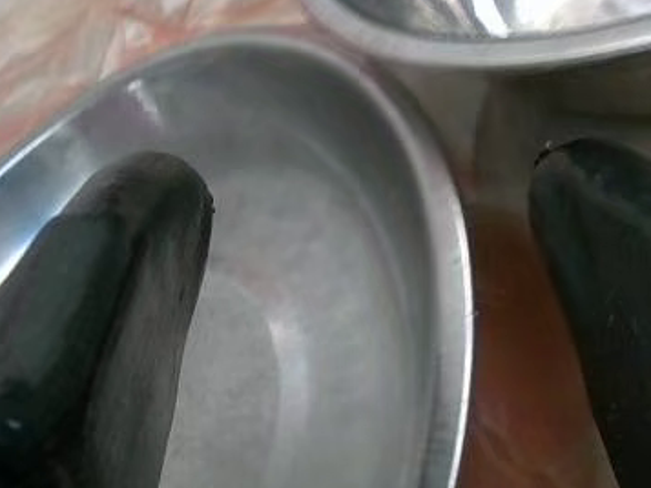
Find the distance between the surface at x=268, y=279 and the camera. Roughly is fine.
It's 16 cm away.
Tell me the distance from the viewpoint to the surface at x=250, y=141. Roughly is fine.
Roughly 18 cm.
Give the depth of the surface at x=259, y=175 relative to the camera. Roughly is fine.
The surface at x=259, y=175 sits about 18 cm away.
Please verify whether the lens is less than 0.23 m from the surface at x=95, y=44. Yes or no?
no
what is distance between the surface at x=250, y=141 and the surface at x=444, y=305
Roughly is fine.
Close to 9 cm.
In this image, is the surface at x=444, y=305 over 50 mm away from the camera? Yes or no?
yes
